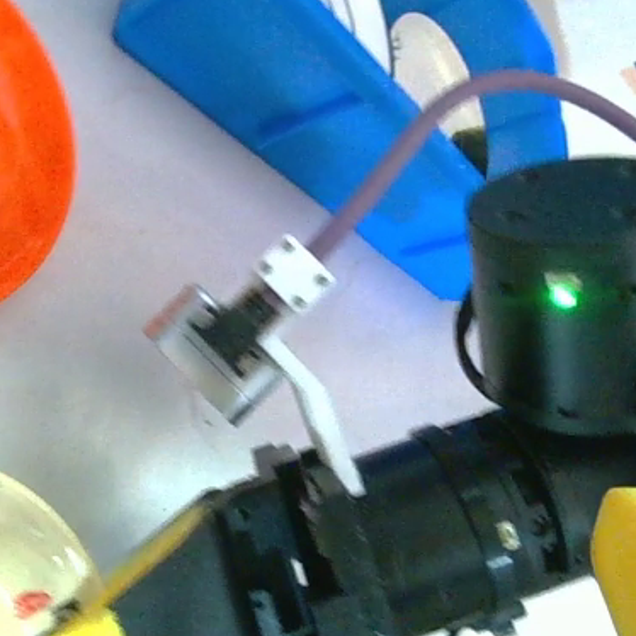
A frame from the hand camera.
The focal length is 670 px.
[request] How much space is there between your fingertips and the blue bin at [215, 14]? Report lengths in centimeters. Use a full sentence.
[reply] The gap between the jaw tips and the blue bin at [215, 14] is about 24.0cm.
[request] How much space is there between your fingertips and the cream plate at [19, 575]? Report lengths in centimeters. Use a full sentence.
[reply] The gap between the jaw tips and the cream plate at [19, 575] is about 14.3cm.
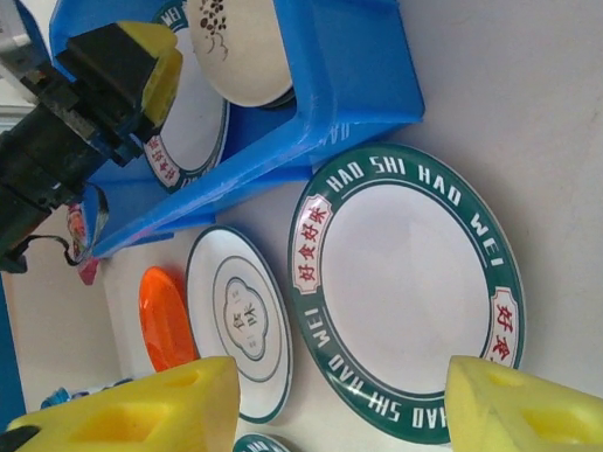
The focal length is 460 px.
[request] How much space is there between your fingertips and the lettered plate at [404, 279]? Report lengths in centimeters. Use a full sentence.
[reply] The gap between the jaw tips and the lettered plate at [404, 279] is about 19.6cm.
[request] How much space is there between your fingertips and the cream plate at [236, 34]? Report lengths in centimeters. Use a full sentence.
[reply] The gap between the jaw tips and the cream plate at [236, 34] is about 31.7cm.
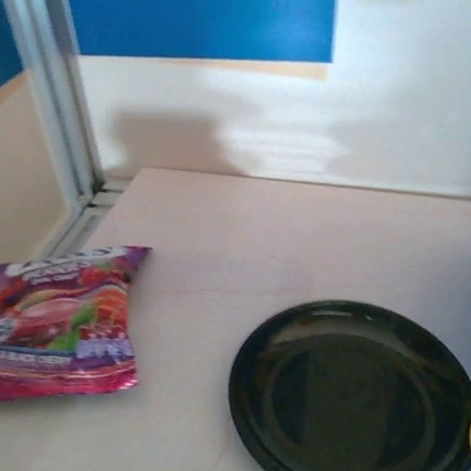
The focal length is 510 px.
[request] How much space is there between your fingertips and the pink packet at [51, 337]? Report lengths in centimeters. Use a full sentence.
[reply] The gap between the jaw tips and the pink packet at [51, 337] is about 26.2cm.
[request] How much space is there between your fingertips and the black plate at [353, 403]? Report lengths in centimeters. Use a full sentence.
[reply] The gap between the jaw tips and the black plate at [353, 403] is about 24.9cm.
